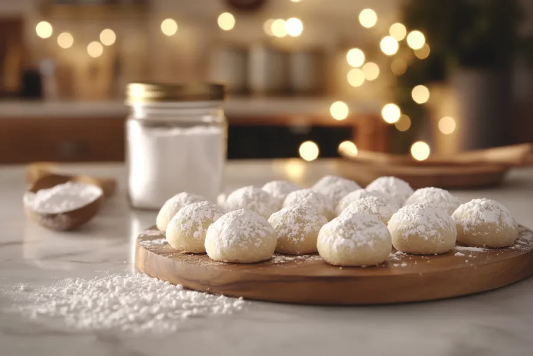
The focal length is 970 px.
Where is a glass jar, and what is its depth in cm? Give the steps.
Location: (175, 141)
Edges: (159, 207), (183, 85)
Span in pixels = sqrt((183 - 159)^2 + (207 - 85)^2) = 124 px
Physical span: about 10.4 cm
Depth = focal length * physical span / span in pixels = 970 * 10.4 / 124 = 81.4 cm
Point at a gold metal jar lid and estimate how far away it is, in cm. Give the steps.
Location: (173, 91)
Edges: (126, 93), (224, 91)
Span in pixels = sqrt((224 - 126)^2 + (93 - 91)^2) = 98 px
Physical span: about 8.0 cm
Depth = focal length * physical span / span in pixels = 970 * 8.0 / 98 = 79.2 cm
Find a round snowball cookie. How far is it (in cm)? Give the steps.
Location: (354, 241)
Edges: (316, 241), (390, 240)
Span in pixels = sqrt((390 - 316)^2 + (241 - 240)^2) = 74 px
Physical span: about 4.4 cm
Depth = focal length * physical span / span in pixels = 970 * 4.4 / 74 = 57.7 cm
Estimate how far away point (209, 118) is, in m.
0.814
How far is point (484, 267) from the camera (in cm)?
57.8
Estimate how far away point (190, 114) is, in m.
0.806
